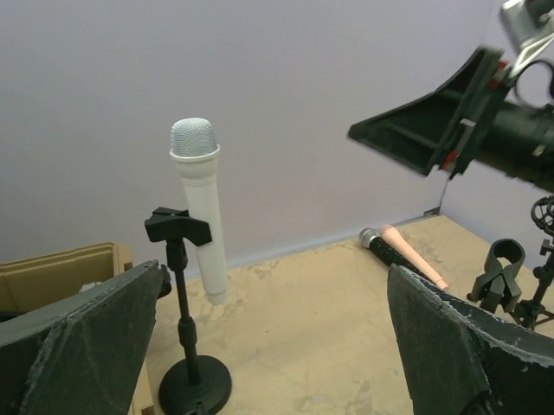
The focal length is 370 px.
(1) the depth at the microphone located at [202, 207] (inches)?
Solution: about 15.9 inches
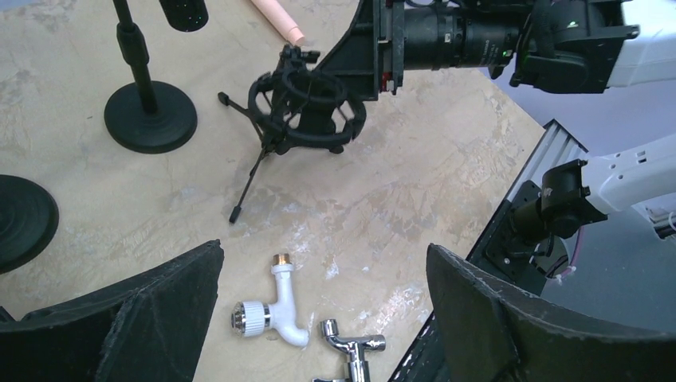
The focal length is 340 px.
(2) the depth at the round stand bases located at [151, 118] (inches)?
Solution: about 17.4 inches
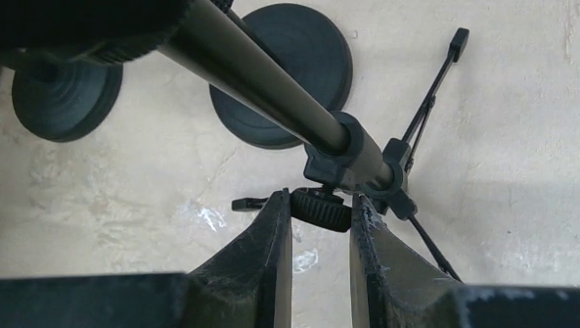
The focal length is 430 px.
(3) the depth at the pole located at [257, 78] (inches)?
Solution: about 3.1 inches
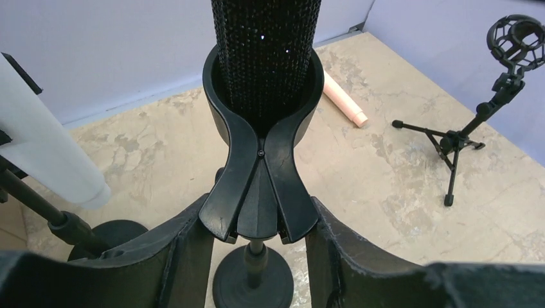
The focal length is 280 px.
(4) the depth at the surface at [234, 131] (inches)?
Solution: about 4.5 inches
